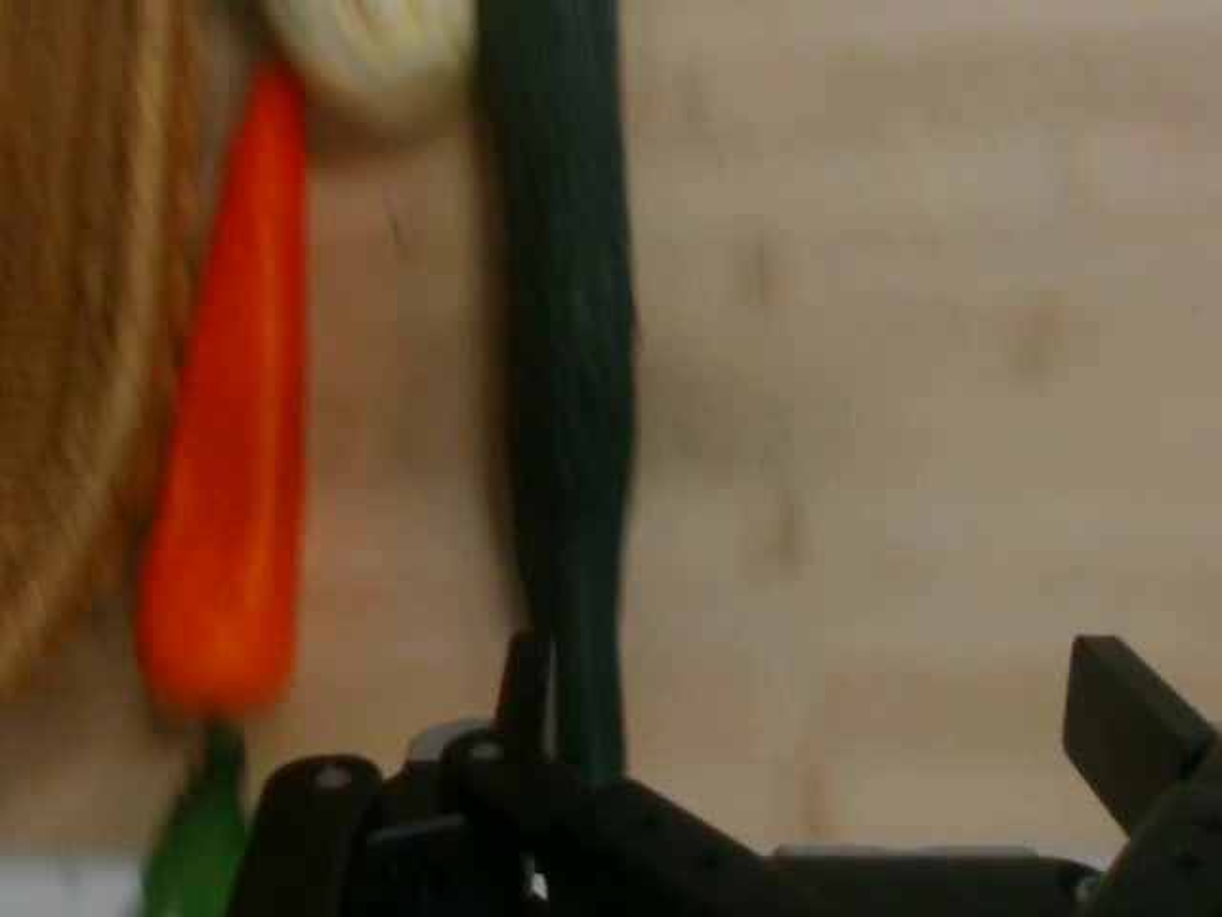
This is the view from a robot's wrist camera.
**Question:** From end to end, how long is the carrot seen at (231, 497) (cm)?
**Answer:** 18.3 centimetres

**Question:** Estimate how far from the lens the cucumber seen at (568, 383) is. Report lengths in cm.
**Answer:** 32.1 centimetres

